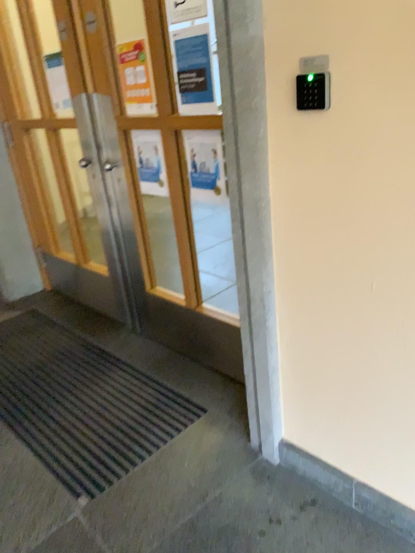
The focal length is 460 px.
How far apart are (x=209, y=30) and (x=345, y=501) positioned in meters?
1.70

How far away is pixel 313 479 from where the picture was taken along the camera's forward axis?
5.31 ft

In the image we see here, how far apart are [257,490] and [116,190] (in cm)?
155

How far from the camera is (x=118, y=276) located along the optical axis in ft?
8.63

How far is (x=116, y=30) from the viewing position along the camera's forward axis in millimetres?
2033

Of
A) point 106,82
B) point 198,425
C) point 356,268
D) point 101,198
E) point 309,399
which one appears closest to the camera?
point 356,268

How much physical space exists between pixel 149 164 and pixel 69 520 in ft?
4.85

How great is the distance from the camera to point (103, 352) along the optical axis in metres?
2.60

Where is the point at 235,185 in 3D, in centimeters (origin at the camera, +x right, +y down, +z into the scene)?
(9, -26, 140)

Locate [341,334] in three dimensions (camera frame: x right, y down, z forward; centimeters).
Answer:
(40, 19, 136)

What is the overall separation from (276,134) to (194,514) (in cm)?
126

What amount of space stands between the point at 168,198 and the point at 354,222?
110cm

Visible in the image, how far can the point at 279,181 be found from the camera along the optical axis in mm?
1330

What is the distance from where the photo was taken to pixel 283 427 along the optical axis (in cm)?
168

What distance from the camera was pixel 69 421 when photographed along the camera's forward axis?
6.81 ft

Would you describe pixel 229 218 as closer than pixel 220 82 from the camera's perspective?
No

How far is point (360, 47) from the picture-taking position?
1041 mm

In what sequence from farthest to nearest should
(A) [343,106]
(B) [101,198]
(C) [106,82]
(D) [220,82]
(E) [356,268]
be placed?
(B) [101,198] > (C) [106,82] > (D) [220,82] > (E) [356,268] > (A) [343,106]

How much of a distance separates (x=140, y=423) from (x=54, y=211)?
1.80 metres

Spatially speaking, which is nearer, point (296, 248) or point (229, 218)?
point (296, 248)

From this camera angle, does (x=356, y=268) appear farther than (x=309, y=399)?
No

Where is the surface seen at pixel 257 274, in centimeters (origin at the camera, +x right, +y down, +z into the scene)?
(16, 1, 150)

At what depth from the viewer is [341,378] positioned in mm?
1414
